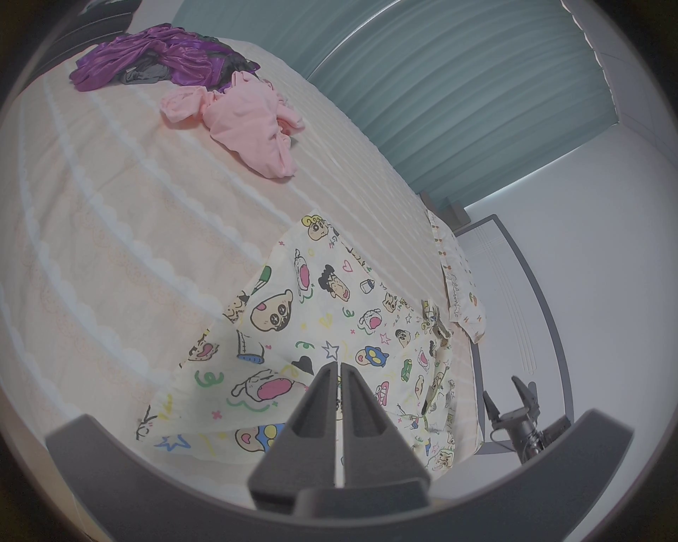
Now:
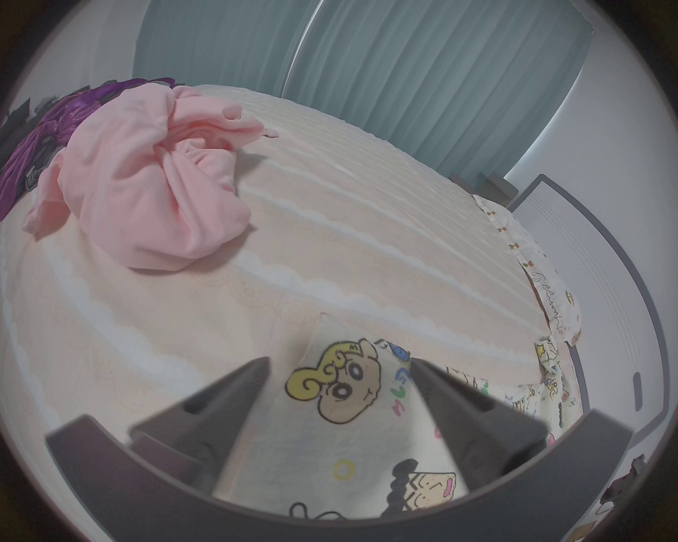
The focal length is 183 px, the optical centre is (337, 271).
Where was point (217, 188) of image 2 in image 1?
[291, 156]
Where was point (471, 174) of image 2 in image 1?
[439, 196]
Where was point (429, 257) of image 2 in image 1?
[364, 219]
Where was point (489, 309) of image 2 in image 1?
[390, 258]
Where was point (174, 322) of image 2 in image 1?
[268, 192]
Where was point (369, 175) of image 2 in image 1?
[349, 169]
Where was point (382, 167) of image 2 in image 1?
[360, 167]
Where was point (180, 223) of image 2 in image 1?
[281, 163]
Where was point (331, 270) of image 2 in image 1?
[318, 201]
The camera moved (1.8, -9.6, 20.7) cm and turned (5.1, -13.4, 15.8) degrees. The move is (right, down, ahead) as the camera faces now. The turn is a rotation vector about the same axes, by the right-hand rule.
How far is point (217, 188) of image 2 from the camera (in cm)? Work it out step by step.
In image 1: (291, 156)
Lens distortion: too large to triangulate
Estimated depth ≈ 9.6 cm
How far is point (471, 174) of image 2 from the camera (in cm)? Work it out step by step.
In image 1: (439, 196)
Lens distortion: too large to triangulate
Estimated depth ≈ 111.6 cm
